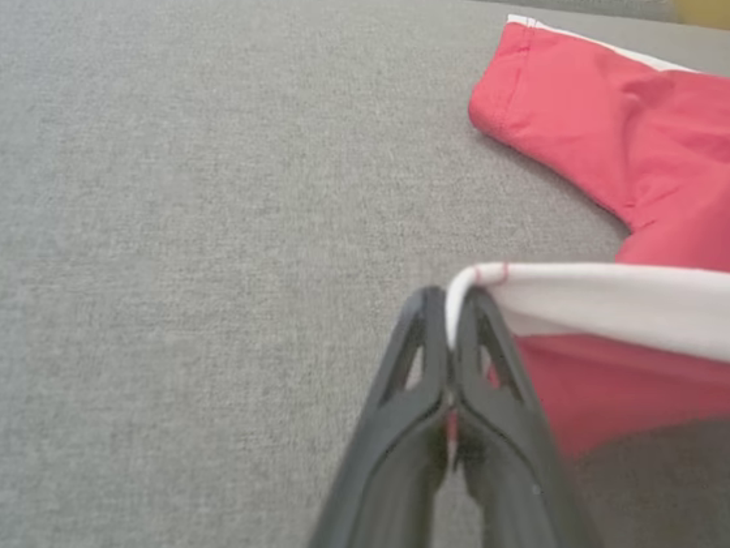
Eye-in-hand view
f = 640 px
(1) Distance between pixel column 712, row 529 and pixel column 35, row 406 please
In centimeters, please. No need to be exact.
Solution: 20
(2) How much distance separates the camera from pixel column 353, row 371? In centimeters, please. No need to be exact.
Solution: 21
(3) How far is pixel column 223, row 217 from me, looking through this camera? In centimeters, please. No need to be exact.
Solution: 25
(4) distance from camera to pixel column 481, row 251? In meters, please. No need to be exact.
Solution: 0.25
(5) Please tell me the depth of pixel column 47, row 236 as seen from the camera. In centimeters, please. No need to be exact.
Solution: 24
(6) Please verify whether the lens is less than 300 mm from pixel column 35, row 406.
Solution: Yes
